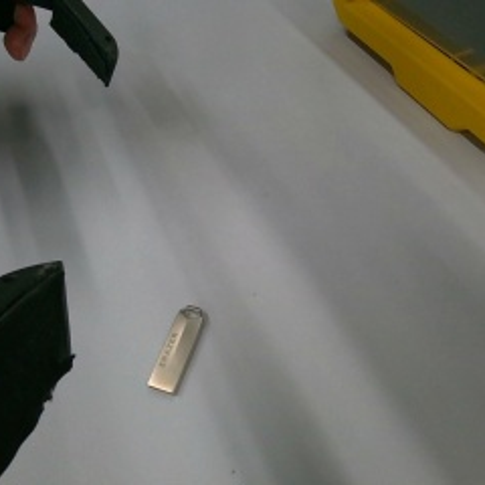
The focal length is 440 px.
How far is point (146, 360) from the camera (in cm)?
18.9
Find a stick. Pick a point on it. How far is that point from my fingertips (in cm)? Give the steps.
Where the fingertips would meet: pixel (272, 267), depth ≈ 11.2 cm
Stick: pixel (176, 352), depth ≈ 18.8 cm
Forward = object depth − fingertip depth = 18.8 − 11.2 = 7.6 cm
Right of the fingertips ≈ -3.5 cm
Down from the fingertips ≈ 4.1 cm
Total distance = √(forward² + right² + down²) = √(7.6² + (-3.5)² + 4.1²) = 9.3 cm
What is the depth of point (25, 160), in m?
0.272
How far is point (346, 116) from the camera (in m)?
0.265
